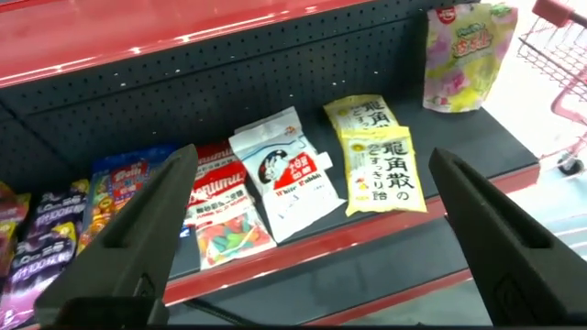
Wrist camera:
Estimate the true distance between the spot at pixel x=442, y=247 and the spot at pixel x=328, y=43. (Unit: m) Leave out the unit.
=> 0.658
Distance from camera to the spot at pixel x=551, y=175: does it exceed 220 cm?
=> no
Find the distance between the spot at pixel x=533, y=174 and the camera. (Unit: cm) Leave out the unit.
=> 56.5
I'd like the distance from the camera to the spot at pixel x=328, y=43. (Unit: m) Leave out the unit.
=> 0.577
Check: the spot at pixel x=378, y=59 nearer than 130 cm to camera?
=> yes
